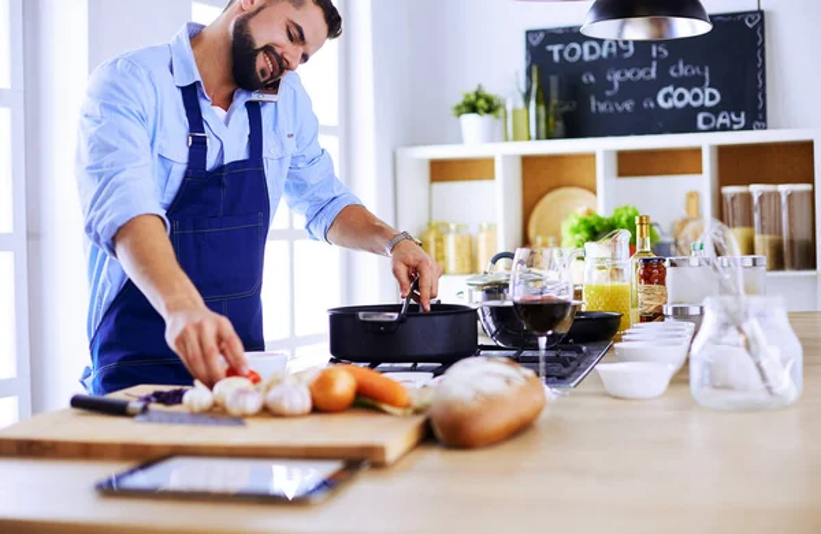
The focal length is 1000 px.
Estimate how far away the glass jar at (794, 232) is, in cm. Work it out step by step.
Opposite edges: (795, 183), (797, 270)
Actual span ≈ 38.4 cm
Span in pixels = √((797 − 795)² + (270 − 183)²) = 87 px
Depth = focal length × actual span ÷ span in pixels = 1000 × 38.4 ÷ 87 = 441.4 cm
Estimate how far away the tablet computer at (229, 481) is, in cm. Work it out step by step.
Opposite edges: (110, 476), (345, 481)
Actual span ≈ 24.1 cm
Span in pixels = √((345 − 110)² + (481 − 476)²) = 235 px
Depth = focal length × actual span ÷ span in pixels = 1000 × 24.1 ÷ 235 = 102.6 cm
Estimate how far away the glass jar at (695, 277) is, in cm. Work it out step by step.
Opposite edges: (665, 282), (717, 282)
Actual span ≈ 11.6 cm
Span in pixels = 717 − 665 = 52 px
Depth = focal length × actual span ÷ span in pixels = 1000 × 11.6 ÷ 52 = 223.1 cm
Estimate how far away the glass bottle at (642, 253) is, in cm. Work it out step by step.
Opposite edges: (647, 215), (637, 322)
Actual span ≈ 25.0 cm
Span in pixels = √((647 − 637)² + (322 − 215)²) = 107 px
Depth = focal length × actual span ÷ span in pixels = 1000 × 25.0 ÷ 107 = 233.6 cm
